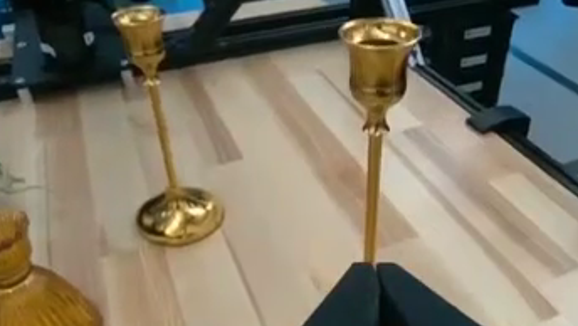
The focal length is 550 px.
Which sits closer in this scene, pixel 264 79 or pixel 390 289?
pixel 390 289

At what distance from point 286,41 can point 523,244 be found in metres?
0.424

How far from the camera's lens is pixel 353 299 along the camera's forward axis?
0.085 m

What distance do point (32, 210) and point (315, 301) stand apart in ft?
0.843

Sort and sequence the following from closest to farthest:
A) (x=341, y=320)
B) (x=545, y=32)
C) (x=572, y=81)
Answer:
1. (x=341, y=320)
2. (x=572, y=81)
3. (x=545, y=32)

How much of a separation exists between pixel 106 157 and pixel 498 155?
14.39 inches

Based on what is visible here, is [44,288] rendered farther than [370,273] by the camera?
Yes

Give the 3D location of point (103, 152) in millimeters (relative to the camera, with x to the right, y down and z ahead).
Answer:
(-176, -9, 535)

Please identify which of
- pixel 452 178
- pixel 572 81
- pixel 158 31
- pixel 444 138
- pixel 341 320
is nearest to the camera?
pixel 341 320

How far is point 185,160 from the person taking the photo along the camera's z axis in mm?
516

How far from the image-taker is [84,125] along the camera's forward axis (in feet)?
1.906

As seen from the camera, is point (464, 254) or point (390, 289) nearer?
point (390, 289)

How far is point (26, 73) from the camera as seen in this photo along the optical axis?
62.3 centimetres

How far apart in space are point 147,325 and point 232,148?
8.41 inches

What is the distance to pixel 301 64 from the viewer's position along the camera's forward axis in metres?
0.680

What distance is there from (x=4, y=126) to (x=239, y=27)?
0.305m

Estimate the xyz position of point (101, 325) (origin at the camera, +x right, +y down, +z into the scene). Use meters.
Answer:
(-0.121, 0.105, 0.355)

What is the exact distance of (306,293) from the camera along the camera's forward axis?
14.56 inches

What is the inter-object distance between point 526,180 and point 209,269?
278 mm

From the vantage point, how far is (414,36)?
0.218m

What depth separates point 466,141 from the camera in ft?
1.685

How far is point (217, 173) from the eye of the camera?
0.495 metres

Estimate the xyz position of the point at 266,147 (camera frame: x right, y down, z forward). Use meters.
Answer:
(-0.021, -0.014, 0.525)
